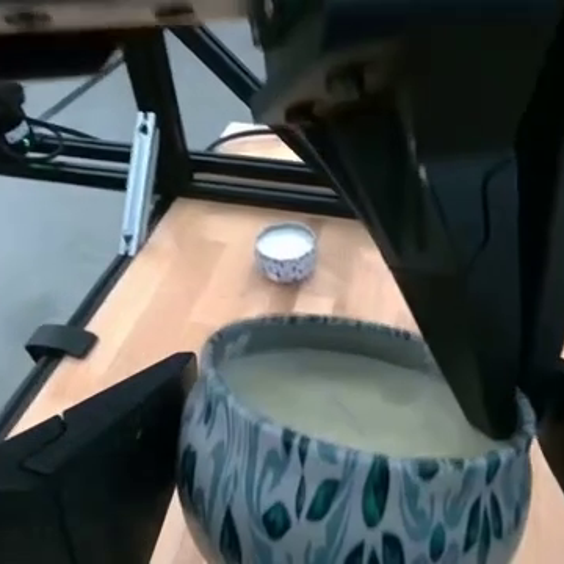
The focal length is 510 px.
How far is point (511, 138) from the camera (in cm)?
7.4
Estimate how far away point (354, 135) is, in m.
0.094
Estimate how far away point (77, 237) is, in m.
2.001
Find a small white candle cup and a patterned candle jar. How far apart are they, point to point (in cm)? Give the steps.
Small white candle cup: at (285, 242), depth ≈ 49.6 cm
Patterned candle jar: at (321, 483), depth ≈ 6.7 cm
Difference across the image ≈ 7.2 cm
Depth difference = 49.6 - 6.7 = 42.9 cm
Distance = √(difference across the image² + depth difference²) = √(7.2² + 42.9²) = 43.5 cm
